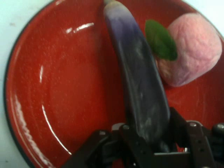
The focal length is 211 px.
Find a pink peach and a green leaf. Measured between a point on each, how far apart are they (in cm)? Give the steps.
Pink peach: pixel (193, 51), depth ≈ 20.0 cm
Green leaf: pixel (161, 39), depth ≈ 21.5 cm
Difference across the image ≈ 3.1 cm
Depth difference = 21.5 − 20.0 = 1.5 cm
Total distance = √(difference across the image² + depth difference²) = √(3.1² + 1.5²) = 3.4 cm
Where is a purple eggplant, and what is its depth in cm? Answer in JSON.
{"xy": [140, 84], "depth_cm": 17.1}
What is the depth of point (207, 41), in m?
0.202
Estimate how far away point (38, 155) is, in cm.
18.4
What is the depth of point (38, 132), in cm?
20.4
